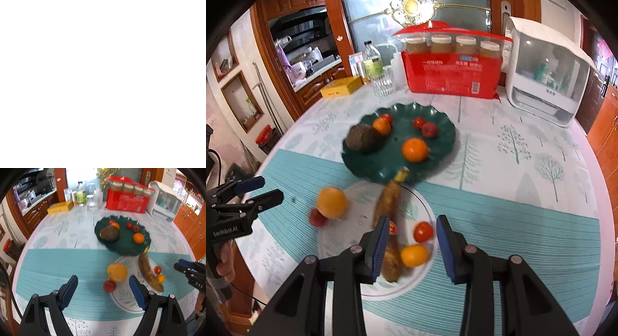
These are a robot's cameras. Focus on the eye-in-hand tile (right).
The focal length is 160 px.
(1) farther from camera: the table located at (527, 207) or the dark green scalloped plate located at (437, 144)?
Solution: dark green scalloped plate
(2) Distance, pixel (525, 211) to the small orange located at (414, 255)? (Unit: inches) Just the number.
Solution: 7.7
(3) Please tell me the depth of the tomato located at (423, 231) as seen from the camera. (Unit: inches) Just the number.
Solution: 7.8
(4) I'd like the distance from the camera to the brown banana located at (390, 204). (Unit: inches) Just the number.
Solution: 8.5
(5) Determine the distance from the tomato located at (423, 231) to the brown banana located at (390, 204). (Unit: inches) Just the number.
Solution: 2.3
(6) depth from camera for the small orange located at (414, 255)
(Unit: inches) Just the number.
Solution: 7.0
